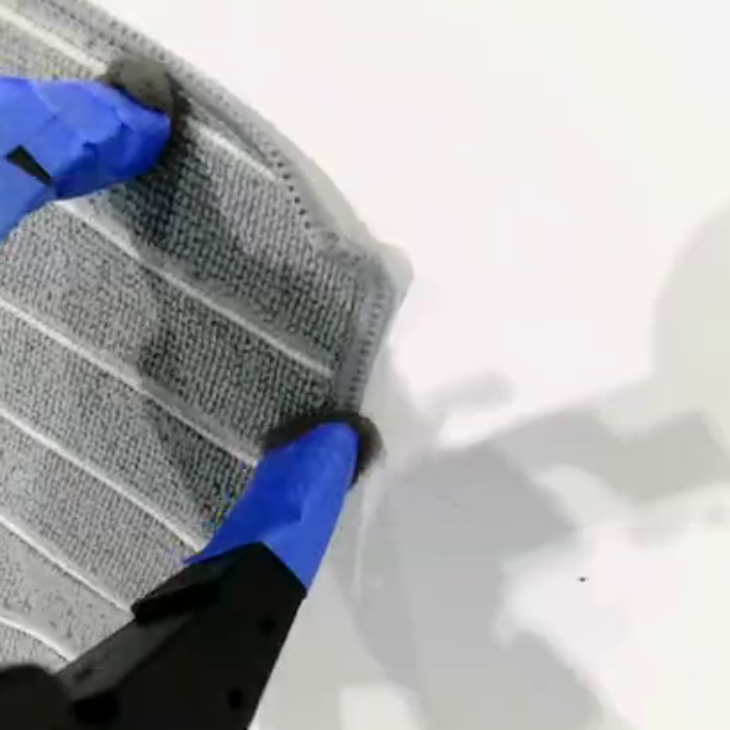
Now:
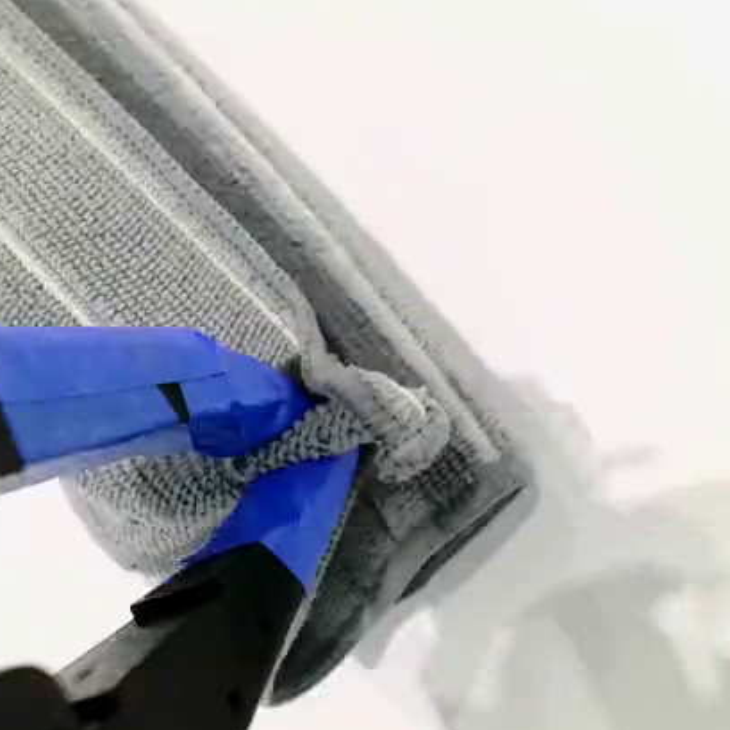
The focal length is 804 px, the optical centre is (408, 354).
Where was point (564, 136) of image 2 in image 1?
hidden
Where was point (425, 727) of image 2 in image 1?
out of view
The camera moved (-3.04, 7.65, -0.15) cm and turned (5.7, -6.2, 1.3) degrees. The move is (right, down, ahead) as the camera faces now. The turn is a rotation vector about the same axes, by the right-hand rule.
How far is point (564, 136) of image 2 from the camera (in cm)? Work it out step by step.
Match in image 1: hidden, so can't triangulate
Depth by eye: about 15.4 cm
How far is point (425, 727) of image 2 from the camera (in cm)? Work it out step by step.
Match in image 1: out of view, so can't triangulate
Depth by eye: about 20.8 cm
